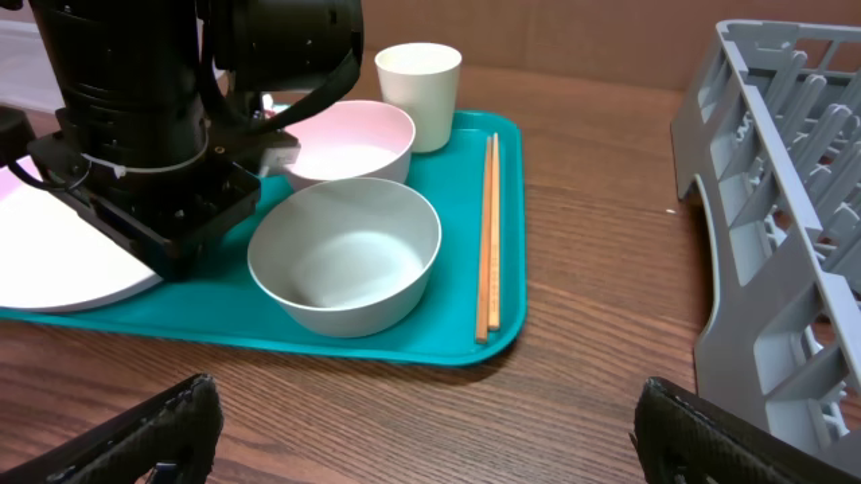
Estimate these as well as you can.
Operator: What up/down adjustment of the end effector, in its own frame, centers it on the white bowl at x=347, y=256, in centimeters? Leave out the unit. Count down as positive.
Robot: 7.3
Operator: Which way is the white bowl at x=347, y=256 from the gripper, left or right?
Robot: left
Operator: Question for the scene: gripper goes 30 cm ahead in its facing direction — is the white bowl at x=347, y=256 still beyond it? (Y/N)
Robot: N
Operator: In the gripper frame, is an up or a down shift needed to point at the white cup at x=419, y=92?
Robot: up
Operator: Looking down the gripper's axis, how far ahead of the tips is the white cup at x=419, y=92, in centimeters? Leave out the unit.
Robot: 32.7
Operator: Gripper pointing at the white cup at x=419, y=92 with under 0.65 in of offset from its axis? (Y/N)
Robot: N
